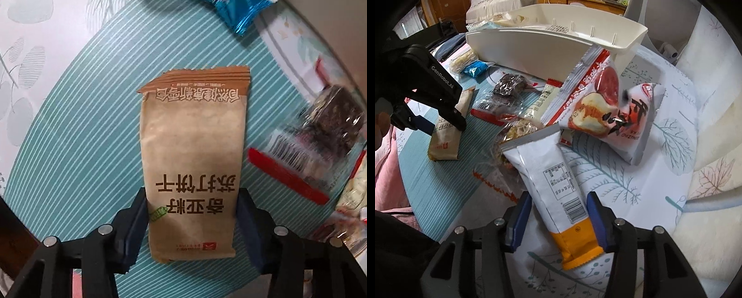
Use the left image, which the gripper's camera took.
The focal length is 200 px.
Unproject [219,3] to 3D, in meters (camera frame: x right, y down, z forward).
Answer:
(0.019, -0.081, 0.086)

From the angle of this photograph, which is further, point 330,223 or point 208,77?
point 330,223

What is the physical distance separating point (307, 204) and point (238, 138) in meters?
0.077

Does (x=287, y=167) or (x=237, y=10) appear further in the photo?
(x=287, y=167)

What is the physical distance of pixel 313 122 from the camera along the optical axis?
0.101m

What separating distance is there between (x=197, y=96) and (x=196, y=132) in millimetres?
18

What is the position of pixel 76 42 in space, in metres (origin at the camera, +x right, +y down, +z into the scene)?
(-0.068, -0.066, 0.096)

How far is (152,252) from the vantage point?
0.377 ft

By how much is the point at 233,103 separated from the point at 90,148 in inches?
3.39

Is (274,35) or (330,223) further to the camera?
(330,223)

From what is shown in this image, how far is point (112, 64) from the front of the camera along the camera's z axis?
0.324ft

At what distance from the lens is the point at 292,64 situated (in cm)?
9.6

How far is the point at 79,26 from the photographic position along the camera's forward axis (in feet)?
0.306

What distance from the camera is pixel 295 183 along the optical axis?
111 millimetres

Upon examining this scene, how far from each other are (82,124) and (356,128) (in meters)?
0.185

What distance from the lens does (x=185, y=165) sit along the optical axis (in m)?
0.100

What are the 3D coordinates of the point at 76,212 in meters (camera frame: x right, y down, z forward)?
(-0.077, 0.045, 0.119)

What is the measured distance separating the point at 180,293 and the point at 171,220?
8.8 cm

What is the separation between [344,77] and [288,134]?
6.4 cm

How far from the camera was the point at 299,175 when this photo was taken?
11.0cm

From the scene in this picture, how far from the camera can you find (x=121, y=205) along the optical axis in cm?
11.6
